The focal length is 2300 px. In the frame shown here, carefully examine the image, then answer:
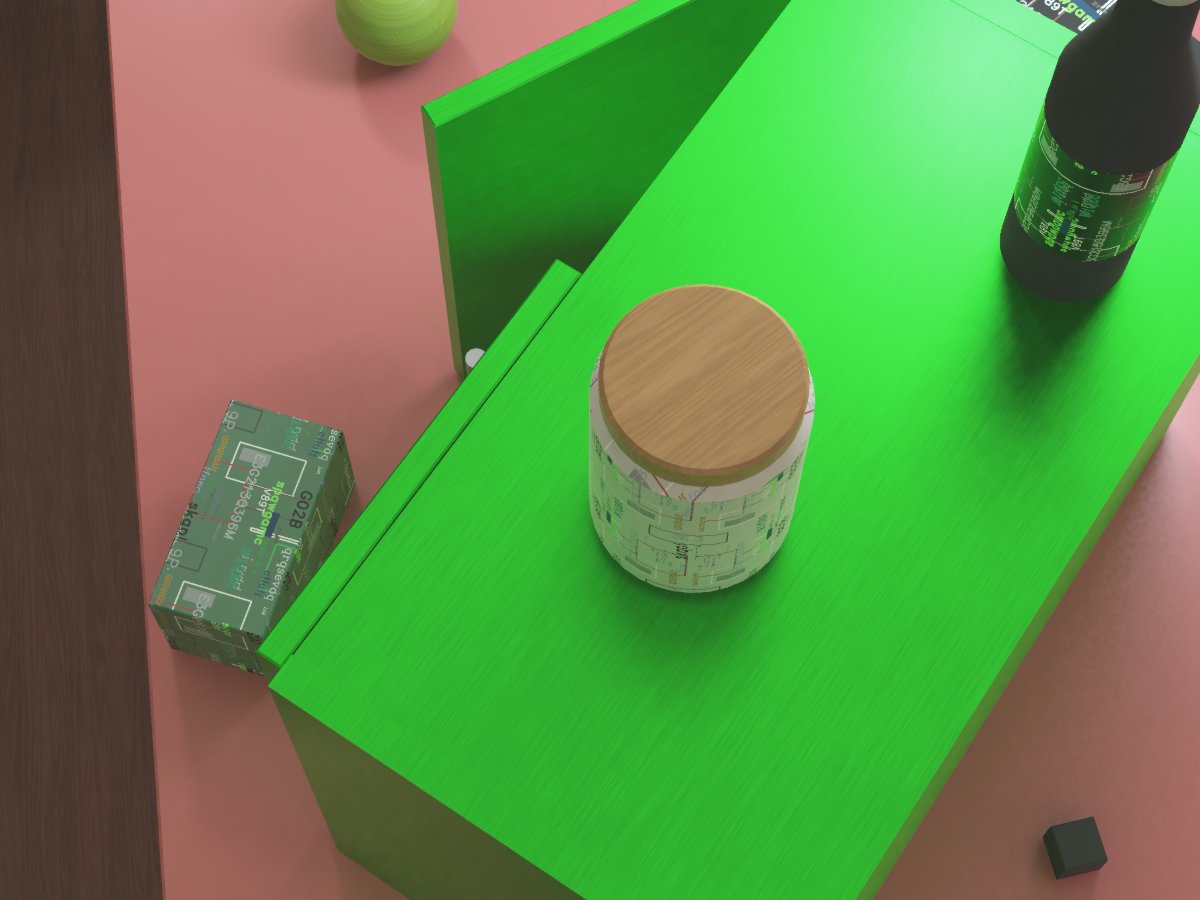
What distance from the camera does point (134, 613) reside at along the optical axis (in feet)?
7.34

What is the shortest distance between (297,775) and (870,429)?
0.42 meters

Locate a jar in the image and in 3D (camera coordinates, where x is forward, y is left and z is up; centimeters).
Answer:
(698, 437), at (88.3, -3.8, 0.5)

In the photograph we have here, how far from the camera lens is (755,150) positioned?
3.553ft

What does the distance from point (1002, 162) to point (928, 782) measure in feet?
1.00

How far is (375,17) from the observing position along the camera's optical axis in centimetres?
139.0

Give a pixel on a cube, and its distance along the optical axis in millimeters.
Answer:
(1075, 848), 1224 millimeters

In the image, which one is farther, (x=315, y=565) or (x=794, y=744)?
(x=315, y=565)

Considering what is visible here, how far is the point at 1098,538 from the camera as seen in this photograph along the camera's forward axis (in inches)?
51.18

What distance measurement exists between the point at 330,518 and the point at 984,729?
15.10 inches

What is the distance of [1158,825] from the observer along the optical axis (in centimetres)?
125.4

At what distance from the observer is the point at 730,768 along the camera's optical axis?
0.96 m

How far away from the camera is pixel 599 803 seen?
3.142 feet

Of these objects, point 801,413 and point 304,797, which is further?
point 304,797

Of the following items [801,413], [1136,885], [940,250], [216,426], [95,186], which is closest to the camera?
[801,413]

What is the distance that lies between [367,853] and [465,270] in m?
0.31

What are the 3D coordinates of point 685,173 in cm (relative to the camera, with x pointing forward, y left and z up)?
(107.8, -4.0, 13.0)

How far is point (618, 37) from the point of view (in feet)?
3.64

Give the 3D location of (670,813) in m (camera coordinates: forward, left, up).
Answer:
(0.956, -0.029, -0.151)
